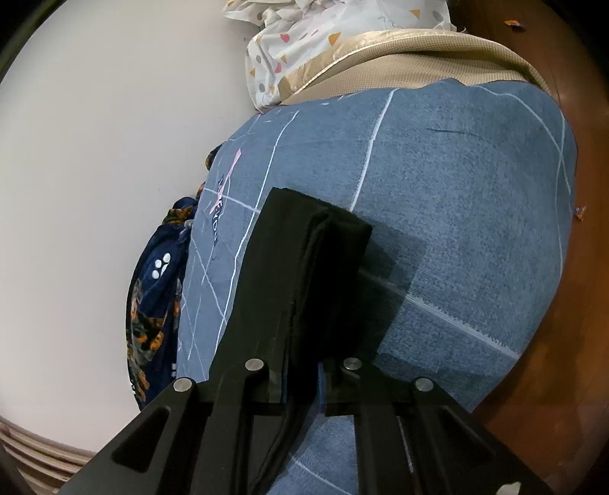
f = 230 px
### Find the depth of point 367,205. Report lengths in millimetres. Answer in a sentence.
I'd say 104 millimetres.

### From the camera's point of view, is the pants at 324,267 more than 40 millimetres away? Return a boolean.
True

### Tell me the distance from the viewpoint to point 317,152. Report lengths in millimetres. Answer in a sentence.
I'd say 143 millimetres.

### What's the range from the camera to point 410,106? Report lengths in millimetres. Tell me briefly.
About 86 millimetres from the camera.

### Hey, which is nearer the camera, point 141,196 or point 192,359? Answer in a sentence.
Point 192,359 is in front.

